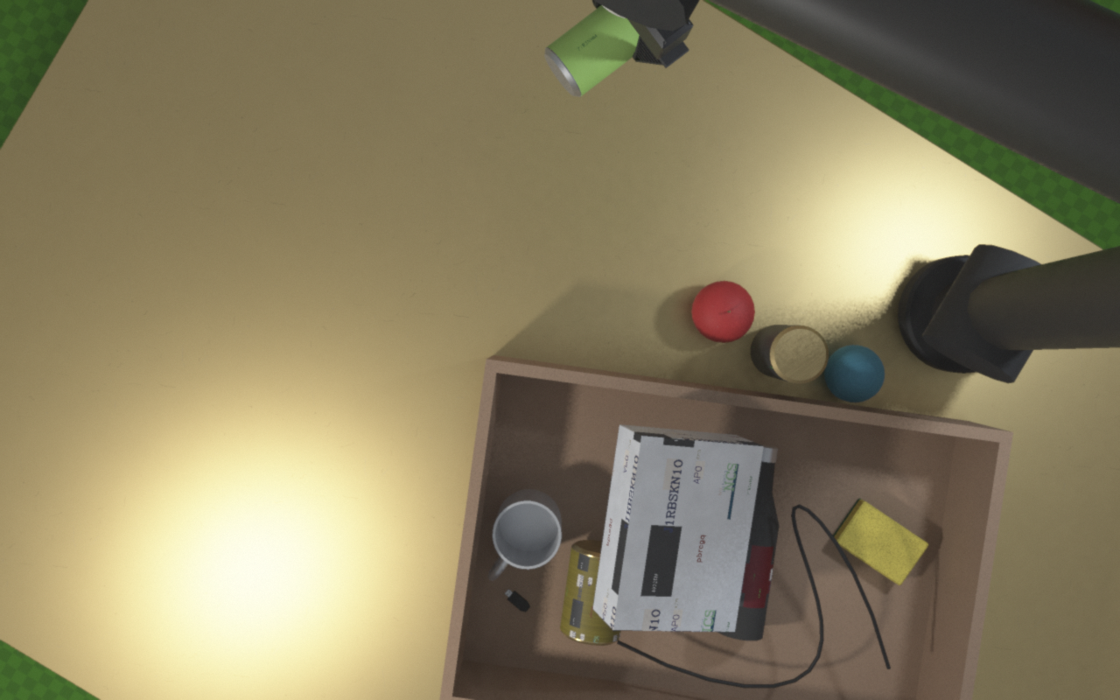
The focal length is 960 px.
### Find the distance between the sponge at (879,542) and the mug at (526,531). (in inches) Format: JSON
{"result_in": 17.1}

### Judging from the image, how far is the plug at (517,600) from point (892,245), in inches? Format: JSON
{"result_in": 25.4}

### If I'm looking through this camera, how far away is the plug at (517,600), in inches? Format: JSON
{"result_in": 47.3}

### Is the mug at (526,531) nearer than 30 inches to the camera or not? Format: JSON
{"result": false}

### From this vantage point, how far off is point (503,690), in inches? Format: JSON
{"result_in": 44.5}

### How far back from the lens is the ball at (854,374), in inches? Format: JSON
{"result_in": 44.5}

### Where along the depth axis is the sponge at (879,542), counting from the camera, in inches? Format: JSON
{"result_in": 46.4}

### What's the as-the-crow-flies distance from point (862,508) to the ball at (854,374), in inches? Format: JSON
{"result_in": 6.9}

